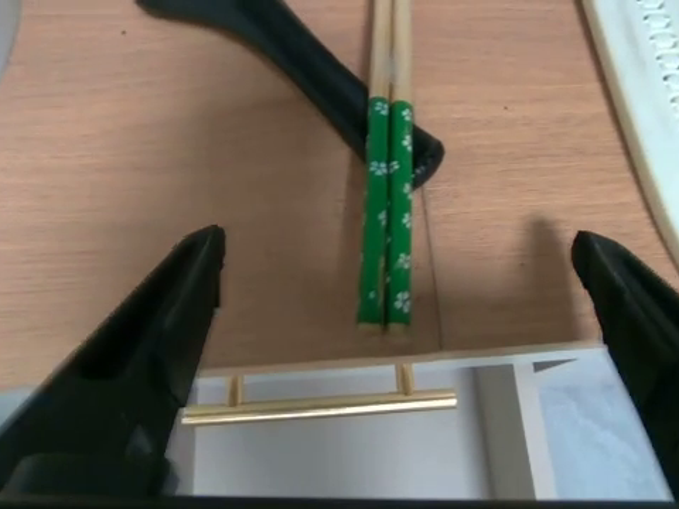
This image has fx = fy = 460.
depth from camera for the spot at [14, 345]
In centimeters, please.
~15 cm.
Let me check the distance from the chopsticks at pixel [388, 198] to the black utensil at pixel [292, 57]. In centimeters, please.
~7 cm.
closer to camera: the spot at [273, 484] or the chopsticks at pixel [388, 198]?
The chopsticks at pixel [388, 198].
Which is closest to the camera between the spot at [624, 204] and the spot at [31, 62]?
The spot at [624, 204].
